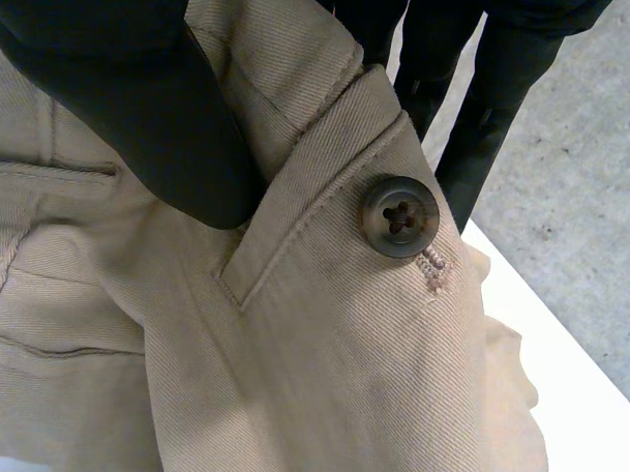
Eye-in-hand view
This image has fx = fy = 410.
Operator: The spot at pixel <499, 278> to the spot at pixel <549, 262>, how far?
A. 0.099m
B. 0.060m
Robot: A
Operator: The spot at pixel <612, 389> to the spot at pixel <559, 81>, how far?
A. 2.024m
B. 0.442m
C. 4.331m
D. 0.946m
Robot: B
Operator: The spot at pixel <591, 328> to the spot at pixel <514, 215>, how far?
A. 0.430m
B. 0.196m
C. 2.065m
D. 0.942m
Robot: B
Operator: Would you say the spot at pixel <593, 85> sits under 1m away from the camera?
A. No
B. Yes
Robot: B
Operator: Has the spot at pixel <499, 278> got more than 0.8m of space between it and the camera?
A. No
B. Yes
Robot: A
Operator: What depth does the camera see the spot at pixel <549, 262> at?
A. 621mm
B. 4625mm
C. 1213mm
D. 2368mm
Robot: A
